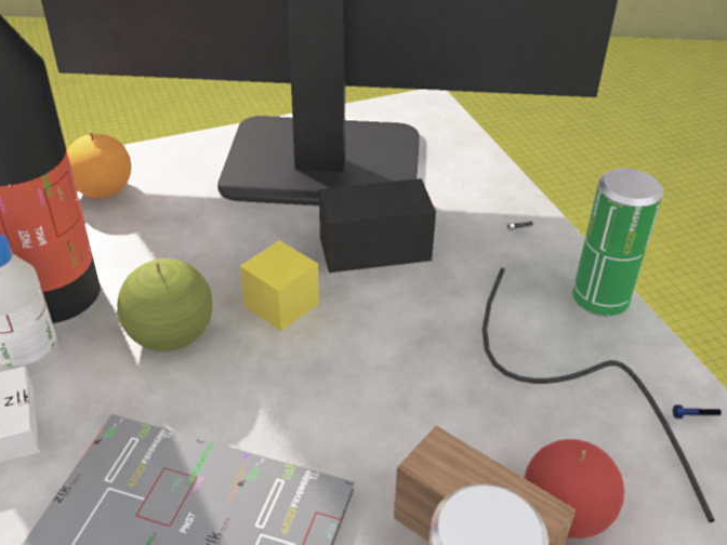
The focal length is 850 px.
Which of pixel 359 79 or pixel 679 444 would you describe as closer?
pixel 679 444

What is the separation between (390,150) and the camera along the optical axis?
3.223ft

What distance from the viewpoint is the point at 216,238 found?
0.871 meters

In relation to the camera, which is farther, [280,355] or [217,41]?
[217,41]

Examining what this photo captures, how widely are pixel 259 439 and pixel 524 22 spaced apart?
0.484 m

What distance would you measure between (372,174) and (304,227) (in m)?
0.112

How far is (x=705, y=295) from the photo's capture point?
217.7 cm

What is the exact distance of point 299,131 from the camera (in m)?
0.918

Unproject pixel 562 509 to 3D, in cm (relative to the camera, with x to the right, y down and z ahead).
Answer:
(13.0, 15.6, 56.1)

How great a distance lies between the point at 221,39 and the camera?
0.883 meters

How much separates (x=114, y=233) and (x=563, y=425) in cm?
48.9

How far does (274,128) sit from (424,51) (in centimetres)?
22.9

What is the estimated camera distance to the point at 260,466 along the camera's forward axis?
0.645 m

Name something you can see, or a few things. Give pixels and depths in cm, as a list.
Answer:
- bottle (10,307): 67.2 cm
- box (377,225): 80.4 cm
- monitor (332,62): 86.1 cm

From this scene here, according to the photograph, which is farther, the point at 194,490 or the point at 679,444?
the point at 679,444

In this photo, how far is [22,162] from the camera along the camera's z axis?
664 millimetres

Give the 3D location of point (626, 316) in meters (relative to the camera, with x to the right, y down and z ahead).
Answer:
(0.244, 0.041, 0.793)

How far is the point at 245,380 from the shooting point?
725 millimetres
